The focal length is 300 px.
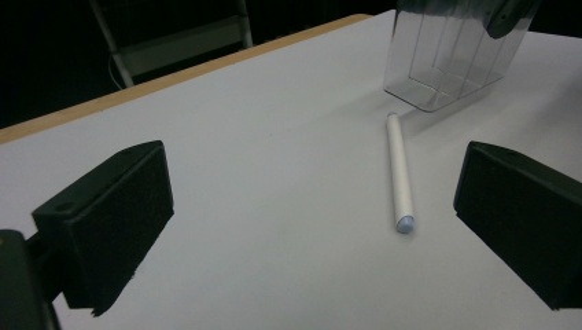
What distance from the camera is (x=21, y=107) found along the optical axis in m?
1.59

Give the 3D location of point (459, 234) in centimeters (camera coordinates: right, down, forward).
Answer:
(11.5, 4.7, 20.0)

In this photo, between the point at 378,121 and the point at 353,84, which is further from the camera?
the point at 353,84

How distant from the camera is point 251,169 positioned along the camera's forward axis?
27.4 centimetres

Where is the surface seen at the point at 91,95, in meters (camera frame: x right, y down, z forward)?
(-1.093, -0.379, 1.626)

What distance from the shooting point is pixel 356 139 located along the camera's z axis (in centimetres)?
29.7

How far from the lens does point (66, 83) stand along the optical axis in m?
1.56

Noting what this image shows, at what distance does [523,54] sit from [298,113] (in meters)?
0.35

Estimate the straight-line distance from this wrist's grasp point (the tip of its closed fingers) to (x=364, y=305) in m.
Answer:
0.10

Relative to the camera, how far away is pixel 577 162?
244mm

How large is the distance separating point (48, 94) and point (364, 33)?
1.77 metres

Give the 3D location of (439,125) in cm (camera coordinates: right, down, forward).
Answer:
(15.4, -3.9, 30.3)

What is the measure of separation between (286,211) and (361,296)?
8.4cm

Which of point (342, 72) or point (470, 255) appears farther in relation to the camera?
point (342, 72)

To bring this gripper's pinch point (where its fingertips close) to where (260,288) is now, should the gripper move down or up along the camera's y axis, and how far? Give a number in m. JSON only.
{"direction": "down", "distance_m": 0.069}

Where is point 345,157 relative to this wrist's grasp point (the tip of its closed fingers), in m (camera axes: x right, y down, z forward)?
(0.041, -0.013, 0.164)

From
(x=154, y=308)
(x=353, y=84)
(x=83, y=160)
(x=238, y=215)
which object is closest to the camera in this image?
(x=154, y=308)

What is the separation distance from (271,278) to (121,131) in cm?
27.3

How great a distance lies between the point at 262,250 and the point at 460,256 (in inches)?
5.03

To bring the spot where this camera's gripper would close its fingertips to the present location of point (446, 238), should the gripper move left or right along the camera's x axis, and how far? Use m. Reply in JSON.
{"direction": "right", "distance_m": 0.095}

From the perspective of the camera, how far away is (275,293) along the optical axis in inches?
7.04

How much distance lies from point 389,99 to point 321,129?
0.333 feet

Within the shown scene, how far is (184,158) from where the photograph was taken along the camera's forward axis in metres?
0.30

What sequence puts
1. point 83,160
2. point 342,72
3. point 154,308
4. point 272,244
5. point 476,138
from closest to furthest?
point 154,308 → point 272,244 → point 476,138 → point 83,160 → point 342,72

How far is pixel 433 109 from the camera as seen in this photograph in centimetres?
31.0

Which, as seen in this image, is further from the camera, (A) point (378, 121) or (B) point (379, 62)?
(B) point (379, 62)

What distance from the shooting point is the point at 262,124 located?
33.4 centimetres
